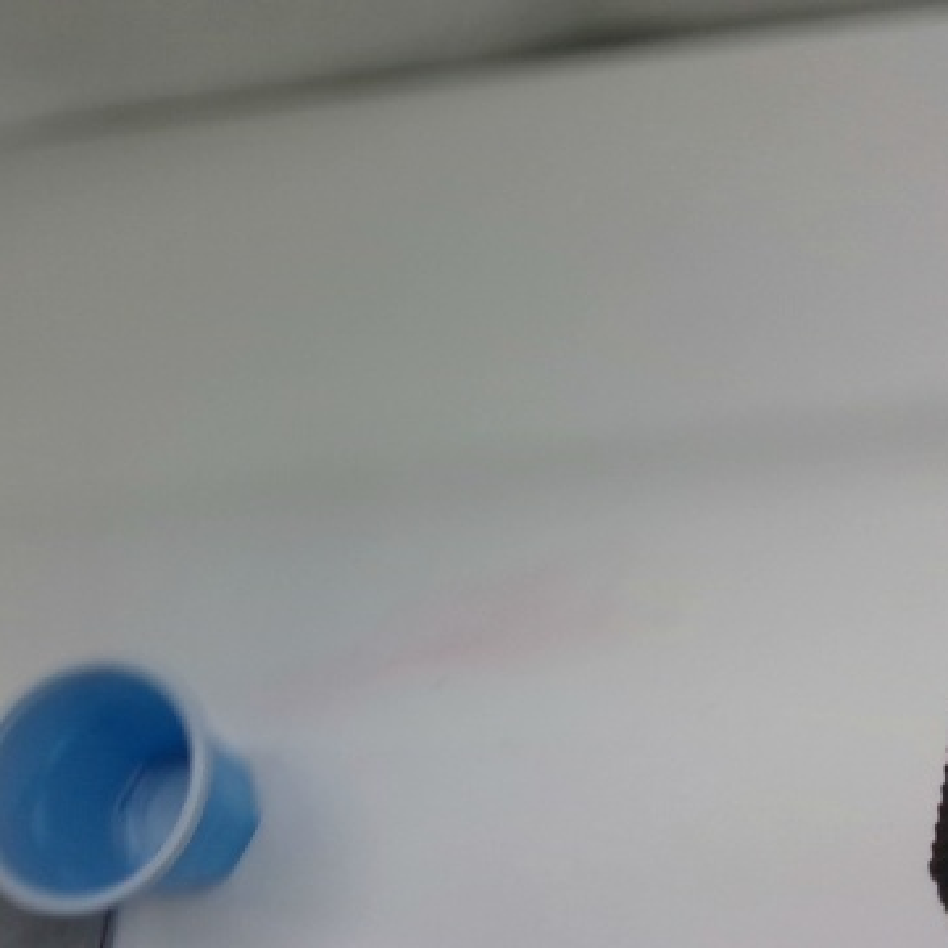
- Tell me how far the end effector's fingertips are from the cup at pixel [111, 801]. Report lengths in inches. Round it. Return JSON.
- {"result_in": 12}
